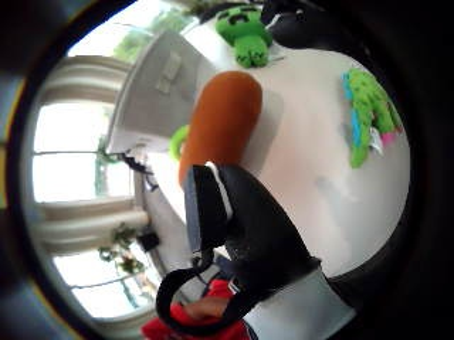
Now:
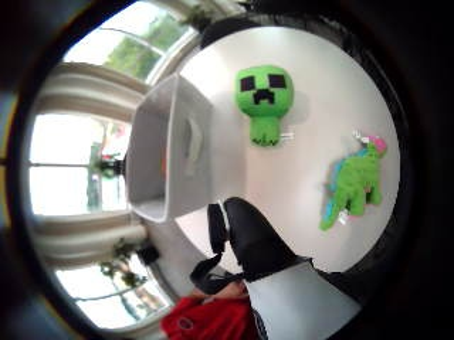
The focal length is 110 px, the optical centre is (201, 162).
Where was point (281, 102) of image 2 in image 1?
[254, 19]
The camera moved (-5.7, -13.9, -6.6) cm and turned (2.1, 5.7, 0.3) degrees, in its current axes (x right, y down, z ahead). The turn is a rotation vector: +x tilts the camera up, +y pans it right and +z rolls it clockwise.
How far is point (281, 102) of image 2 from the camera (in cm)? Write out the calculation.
Same point in image 1: (254, 19)
Lens distortion: too large to triangulate
Depth by eye ≈ 15.5 cm
